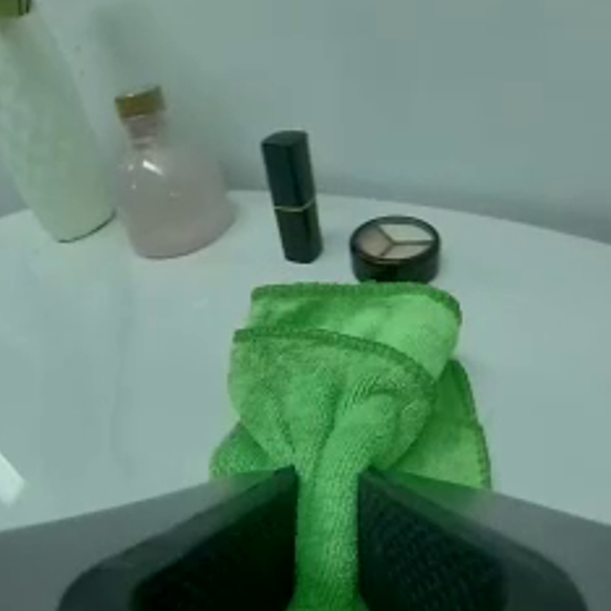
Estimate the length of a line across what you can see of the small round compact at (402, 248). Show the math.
Actual size ≈ 4.8 cm
Edge pixels: (348, 246), (439, 250)
Apparent size = √((439 - 348)² + (250 - 246)²) = 91 px
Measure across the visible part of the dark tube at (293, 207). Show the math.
Actual size ≈ 7.5 cm
Edge pixels: (283, 131), (301, 263)
Apparent size = √((301 - 283)² + (263 - 131)²) = 133 px
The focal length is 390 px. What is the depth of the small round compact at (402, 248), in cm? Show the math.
Distance = focal length × actual size / apparent size = 390 × 4.8 / 91 = 20.6 cm
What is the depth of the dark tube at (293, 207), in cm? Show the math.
Distance = focal length × actual size / apparent size = 390 × 7.5 / 133 = 22.0 cm
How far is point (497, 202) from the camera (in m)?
0.250
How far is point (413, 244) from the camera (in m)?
0.205
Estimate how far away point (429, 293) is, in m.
0.141
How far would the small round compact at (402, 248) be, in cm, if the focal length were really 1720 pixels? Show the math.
Distance = focal length × actual size / apparent size = 1720 × 4.8 / 91 = 90.7 cm
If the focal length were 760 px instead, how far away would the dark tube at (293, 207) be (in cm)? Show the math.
Distance = focal length × actual size / apparent size = 760 × 7.5 / 133 = 42.9 cm
